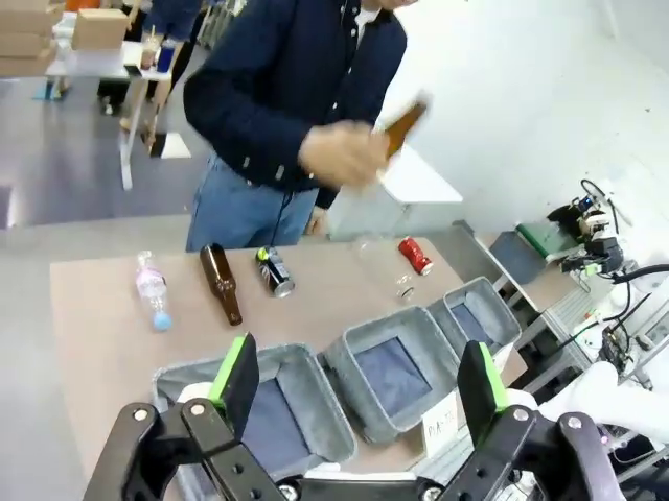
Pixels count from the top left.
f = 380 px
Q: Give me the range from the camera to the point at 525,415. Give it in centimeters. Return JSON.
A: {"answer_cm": 8.8}
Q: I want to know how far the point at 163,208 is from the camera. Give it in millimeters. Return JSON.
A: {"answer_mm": 1735}
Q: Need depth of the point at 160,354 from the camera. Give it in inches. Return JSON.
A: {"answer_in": 21.4}
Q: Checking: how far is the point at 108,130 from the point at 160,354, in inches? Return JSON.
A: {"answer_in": 76.1}
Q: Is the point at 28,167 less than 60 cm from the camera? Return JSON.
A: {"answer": false}
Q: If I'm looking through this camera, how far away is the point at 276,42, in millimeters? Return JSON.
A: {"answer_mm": 577}
